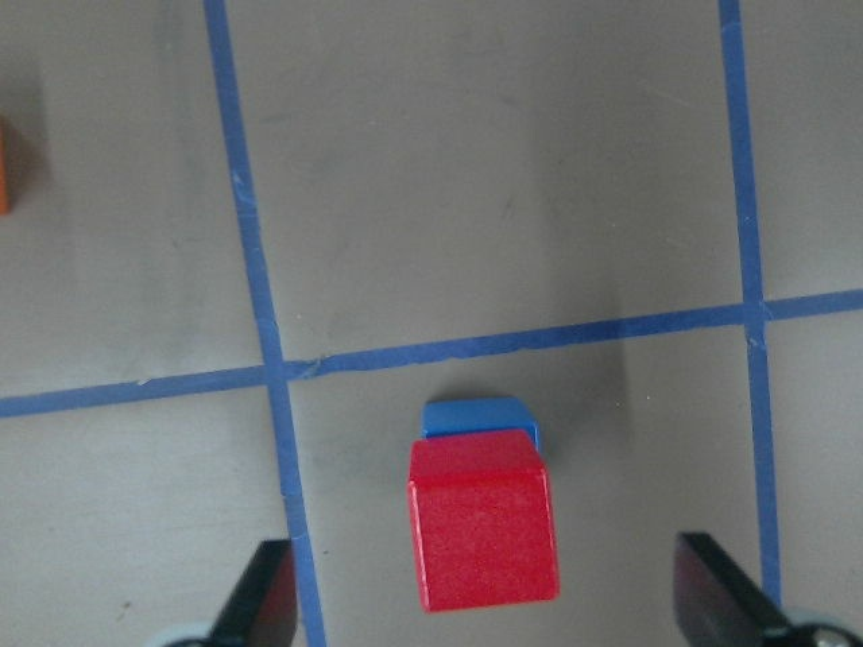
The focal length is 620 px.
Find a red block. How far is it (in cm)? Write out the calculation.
Position in the image: (478, 485)
Endpoints: (472, 434), (490, 604)
Size in the image = sqrt((490 - 472)**2 + (604 - 434)**2) = 171 px
Physical size ~ 6.2 cm
Distance = focal length * physical size / size in the image = 620 * 6.2 / 171 = 22.5 cm
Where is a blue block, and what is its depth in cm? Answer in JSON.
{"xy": [451, 417], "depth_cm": 27.9}
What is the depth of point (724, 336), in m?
0.31
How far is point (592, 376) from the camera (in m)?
0.31
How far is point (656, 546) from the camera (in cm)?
31.9
